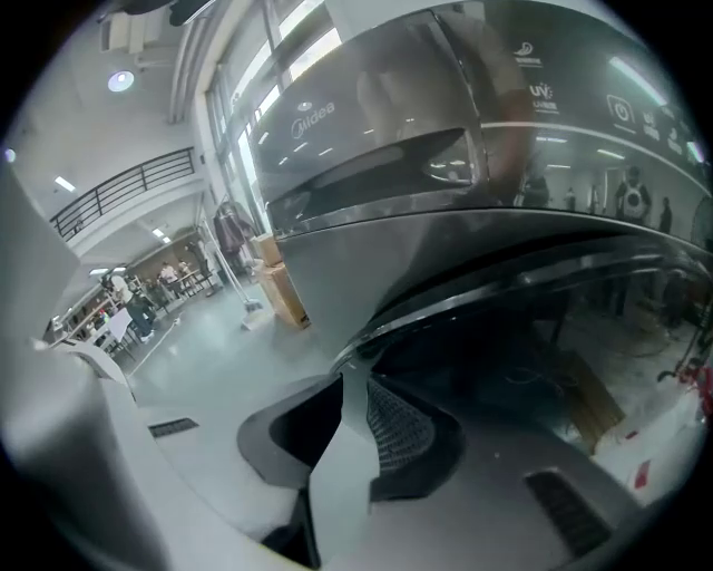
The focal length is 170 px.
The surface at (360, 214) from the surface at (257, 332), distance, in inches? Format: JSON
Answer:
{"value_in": 59.6}
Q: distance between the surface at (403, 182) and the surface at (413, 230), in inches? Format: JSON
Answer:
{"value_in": 1.3}
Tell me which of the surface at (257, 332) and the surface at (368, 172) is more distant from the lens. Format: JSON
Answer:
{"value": "surface at (257, 332)"}
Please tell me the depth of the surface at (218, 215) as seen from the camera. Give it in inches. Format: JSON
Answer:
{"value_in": 88.1}
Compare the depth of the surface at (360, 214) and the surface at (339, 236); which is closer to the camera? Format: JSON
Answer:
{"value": "surface at (360, 214)"}
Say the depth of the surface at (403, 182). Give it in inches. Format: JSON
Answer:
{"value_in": 3.7}
